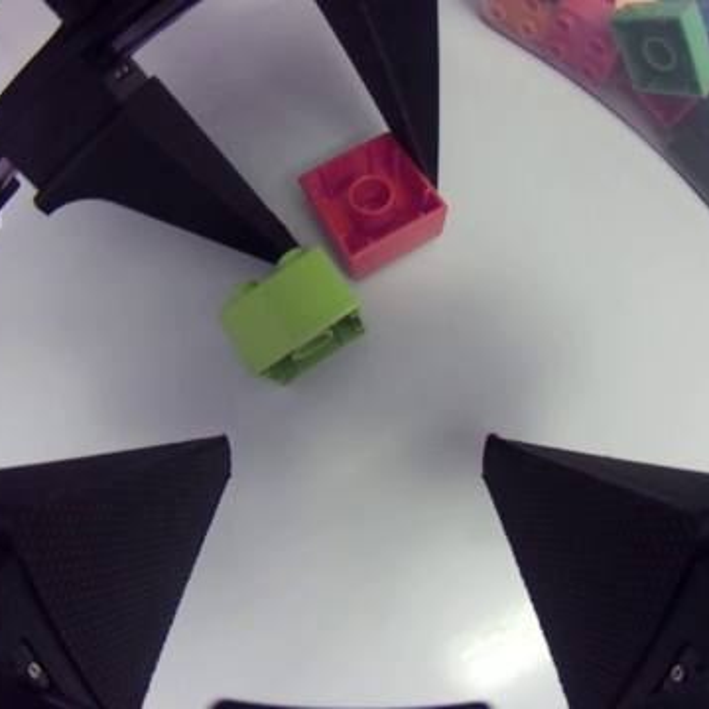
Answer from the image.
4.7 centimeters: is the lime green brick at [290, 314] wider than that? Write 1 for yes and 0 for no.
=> 0
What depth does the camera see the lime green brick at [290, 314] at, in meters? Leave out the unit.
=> 0.107
